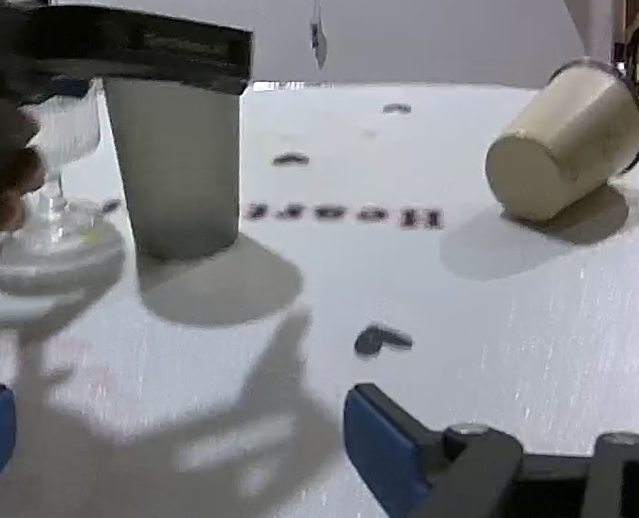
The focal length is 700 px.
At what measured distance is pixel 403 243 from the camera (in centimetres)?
37.4

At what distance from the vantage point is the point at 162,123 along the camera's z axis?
1.083ft

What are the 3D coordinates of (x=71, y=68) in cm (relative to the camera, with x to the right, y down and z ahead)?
(-8.1, -6.4, 21.6)

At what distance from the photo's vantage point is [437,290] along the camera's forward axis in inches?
12.93

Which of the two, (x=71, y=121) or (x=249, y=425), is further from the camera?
(x=71, y=121)

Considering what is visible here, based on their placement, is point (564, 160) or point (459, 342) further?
point (564, 160)

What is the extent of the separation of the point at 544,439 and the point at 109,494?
0.480ft

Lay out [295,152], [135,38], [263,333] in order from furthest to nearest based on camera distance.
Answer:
[295,152]
[263,333]
[135,38]

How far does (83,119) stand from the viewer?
370 mm

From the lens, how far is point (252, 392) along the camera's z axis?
26.0cm

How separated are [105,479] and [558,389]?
0.547 ft

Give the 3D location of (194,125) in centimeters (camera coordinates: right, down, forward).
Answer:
(-6.0, -6.5, 33.2)

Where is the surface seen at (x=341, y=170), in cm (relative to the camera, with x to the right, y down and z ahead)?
(1.5, -6.0, 48.1)

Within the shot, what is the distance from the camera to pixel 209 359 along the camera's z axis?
0.918 feet

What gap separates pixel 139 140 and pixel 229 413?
0.16 meters

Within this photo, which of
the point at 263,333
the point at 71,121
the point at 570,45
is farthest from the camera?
the point at 570,45

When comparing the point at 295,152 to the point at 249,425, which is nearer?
the point at 249,425

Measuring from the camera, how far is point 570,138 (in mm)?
372

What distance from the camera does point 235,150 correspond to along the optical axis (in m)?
0.36

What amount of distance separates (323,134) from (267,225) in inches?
7.02

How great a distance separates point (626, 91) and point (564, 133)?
0.07 meters

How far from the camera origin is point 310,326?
30.2 centimetres

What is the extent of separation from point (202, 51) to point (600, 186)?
30.5cm
